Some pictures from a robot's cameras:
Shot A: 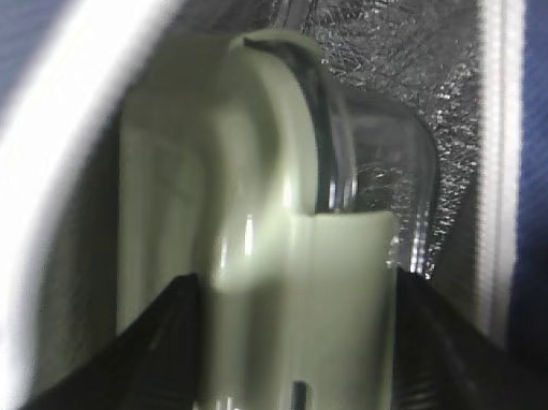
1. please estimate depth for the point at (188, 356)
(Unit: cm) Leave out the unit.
10.6
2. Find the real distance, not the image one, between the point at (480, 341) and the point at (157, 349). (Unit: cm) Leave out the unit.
5.3
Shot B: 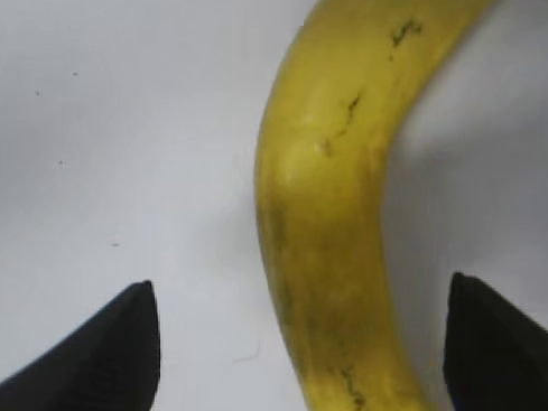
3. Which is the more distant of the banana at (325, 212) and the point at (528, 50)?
point at (528, 50)
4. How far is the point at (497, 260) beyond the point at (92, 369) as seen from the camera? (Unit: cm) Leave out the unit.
9.5
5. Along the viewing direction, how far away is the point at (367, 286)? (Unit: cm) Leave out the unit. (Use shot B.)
13.8
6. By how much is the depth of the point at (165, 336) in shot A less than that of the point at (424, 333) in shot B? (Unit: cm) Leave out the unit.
9.8
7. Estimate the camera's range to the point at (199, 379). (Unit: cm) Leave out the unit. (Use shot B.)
20.2
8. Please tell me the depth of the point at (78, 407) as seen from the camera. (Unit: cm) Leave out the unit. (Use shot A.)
7.2
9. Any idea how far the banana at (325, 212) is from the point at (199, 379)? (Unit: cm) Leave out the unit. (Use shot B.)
10.3
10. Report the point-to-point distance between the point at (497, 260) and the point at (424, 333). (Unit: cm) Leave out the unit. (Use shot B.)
3.6
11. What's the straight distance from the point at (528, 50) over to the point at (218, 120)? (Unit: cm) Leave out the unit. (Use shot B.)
10.1
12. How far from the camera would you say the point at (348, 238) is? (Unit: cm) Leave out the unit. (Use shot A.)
9.7
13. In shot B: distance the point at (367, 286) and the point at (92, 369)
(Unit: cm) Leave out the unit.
7.3
